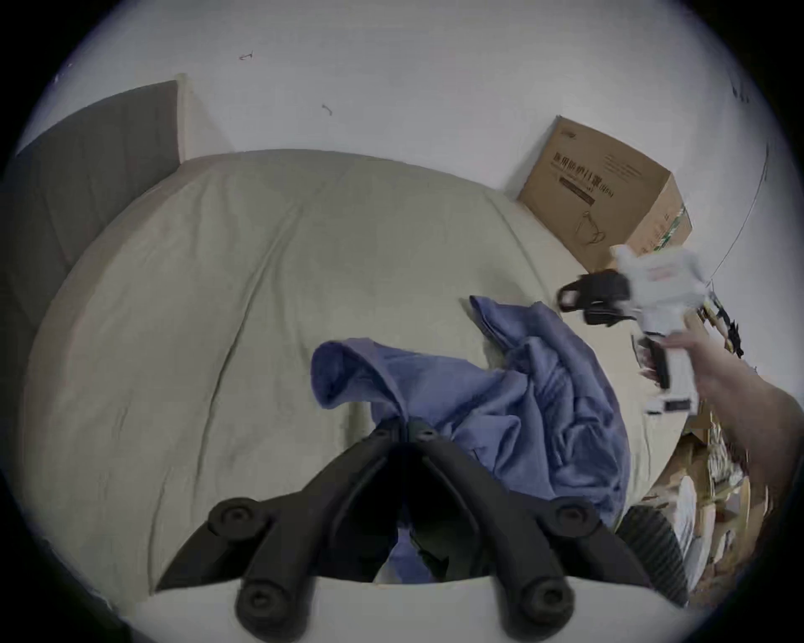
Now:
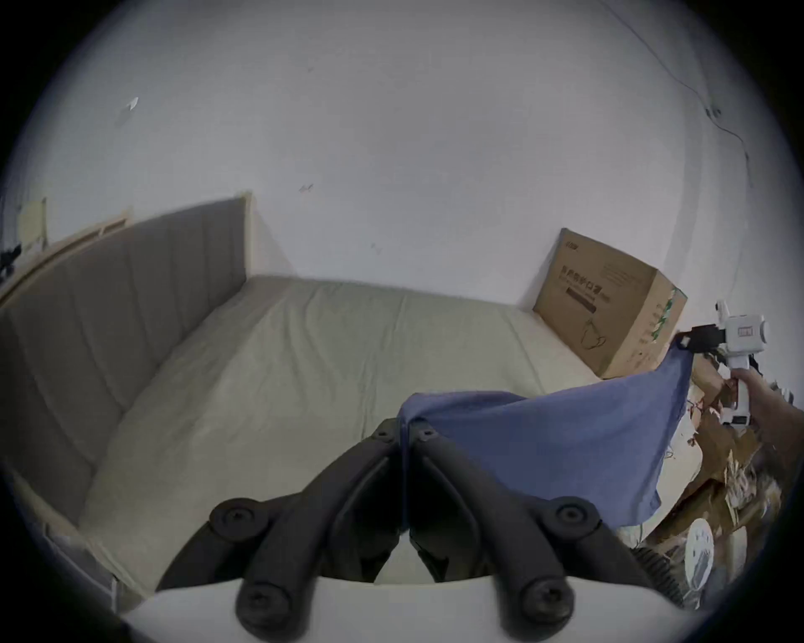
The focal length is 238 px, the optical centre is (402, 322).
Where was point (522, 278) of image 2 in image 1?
[507, 159]
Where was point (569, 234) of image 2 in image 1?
[565, 122]
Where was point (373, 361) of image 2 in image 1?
[299, 212]
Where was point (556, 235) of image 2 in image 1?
[550, 122]
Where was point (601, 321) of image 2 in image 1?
[600, 215]
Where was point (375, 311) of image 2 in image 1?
[318, 171]
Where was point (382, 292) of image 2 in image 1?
[333, 158]
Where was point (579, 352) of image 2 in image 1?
[571, 247]
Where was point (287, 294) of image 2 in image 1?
[217, 168]
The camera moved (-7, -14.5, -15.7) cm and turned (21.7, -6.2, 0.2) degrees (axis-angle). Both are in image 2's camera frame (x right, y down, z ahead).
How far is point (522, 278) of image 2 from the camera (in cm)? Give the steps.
In image 1: (507, 159)
Lens distortion: too large to triangulate
Estimated depth: about 114.9 cm
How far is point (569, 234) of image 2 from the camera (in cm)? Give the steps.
In image 1: (565, 122)
Lens distortion: too large to triangulate
Estimated depth: about 97.6 cm
